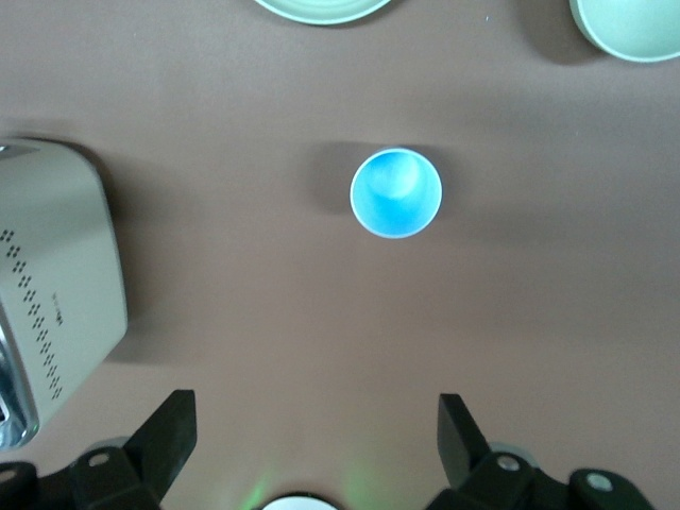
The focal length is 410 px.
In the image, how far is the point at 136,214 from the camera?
0.455 meters

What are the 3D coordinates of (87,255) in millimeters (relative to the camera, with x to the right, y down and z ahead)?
(-252, -4, 403)

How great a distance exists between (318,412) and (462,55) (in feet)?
1.524

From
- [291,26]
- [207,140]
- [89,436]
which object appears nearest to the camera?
[291,26]

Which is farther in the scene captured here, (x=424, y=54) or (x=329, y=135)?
(x=329, y=135)

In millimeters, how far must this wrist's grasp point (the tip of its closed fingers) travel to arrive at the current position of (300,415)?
438

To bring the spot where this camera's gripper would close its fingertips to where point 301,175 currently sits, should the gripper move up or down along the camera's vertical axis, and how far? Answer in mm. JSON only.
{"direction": "up", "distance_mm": 149}

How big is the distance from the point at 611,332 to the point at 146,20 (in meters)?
0.597

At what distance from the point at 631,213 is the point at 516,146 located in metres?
0.145

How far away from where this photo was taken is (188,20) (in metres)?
0.372

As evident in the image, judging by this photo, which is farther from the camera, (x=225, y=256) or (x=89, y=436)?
(x=89, y=436)

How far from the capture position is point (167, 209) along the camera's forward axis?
17.76 inches

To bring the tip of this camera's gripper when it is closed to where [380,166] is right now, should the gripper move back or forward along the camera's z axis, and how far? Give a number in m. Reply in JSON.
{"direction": "forward", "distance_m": 0.250}

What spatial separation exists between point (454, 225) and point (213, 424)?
17.15 inches

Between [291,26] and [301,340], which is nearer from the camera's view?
[291,26]

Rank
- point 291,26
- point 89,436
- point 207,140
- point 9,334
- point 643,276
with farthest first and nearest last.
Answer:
point 89,436 → point 643,276 → point 207,140 → point 291,26 → point 9,334

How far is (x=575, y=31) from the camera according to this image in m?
0.360

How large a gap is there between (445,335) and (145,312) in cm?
37.3

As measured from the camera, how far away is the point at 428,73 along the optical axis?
380 mm

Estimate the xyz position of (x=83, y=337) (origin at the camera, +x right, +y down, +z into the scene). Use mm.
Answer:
(-260, 78, 408)

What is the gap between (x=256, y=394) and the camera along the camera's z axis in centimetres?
55.9

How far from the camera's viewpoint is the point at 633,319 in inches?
18.80

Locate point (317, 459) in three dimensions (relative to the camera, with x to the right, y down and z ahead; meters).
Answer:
(-0.039, 0.296, 0.607)

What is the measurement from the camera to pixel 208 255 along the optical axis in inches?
18.60

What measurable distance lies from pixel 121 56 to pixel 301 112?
6.96 inches

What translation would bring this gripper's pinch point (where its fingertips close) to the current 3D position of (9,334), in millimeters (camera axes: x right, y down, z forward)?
(-250, -4, 153)

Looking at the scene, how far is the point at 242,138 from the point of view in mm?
414
